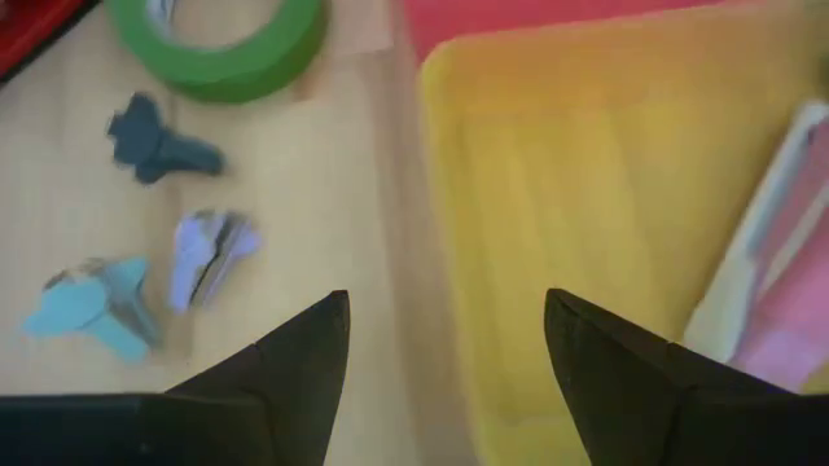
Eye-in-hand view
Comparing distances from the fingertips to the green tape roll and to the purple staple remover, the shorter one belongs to the purple staple remover.
